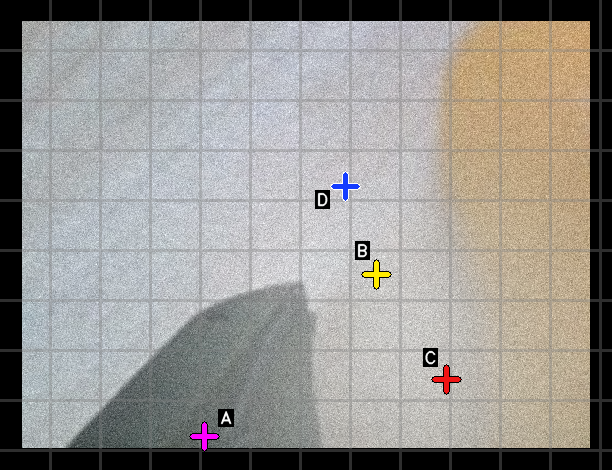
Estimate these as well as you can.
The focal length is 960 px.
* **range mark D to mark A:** 5 centimetres
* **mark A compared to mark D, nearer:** mark A
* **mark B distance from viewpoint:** 12 centimetres
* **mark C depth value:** 12 centimetres
